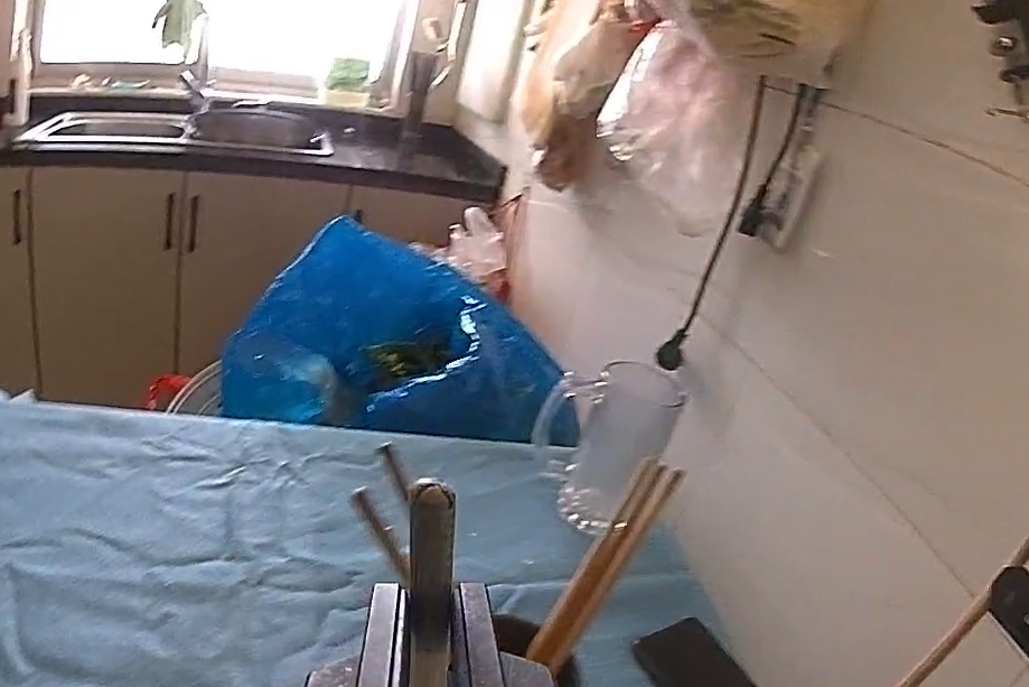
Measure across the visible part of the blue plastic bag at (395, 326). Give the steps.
Real size ≈ 38.2 cm
Opposite edges: (252, 313), (535, 339)
Size in the image = √((535 − 252)² + (339 − 313)²) = 284 px
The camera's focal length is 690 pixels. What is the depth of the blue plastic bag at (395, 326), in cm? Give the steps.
Depth = focal length × real size / size in the image = 690 × 38.2 / 284 = 92.8 cm
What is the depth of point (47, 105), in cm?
160.0
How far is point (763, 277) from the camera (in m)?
0.691
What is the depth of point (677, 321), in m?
0.849
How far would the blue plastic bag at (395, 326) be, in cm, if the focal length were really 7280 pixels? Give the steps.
Depth = focal length × real size / size in the image = 7280 × 38.2 / 284 = 979.2 cm
